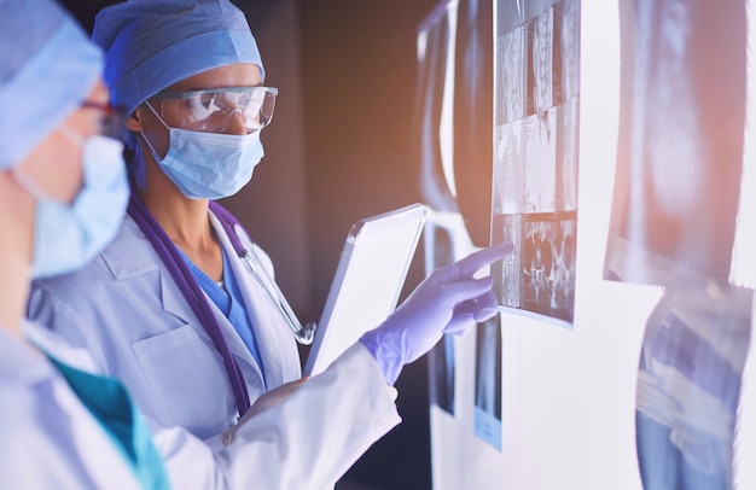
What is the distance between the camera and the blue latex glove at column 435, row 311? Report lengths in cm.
The blue latex glove at column 435, row 311 is at a depth of 116.2 centimeters.
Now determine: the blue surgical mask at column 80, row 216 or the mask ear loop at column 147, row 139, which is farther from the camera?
From the camera's viewpoint, the farther of the blue surgical mask at column 80, row 216 and the mask ear loop at column 147, row 139 is the mask ear loop.
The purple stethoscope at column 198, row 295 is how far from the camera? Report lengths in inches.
The purple stethoscope at column 198, row 295 is at a depth of 46.7 inches.
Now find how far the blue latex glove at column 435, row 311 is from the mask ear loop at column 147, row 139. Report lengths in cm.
The distance of the mask ear loop at column 147, row 139 from the blue latex glove at column 435, row 311 is about 42.2 centimeters.
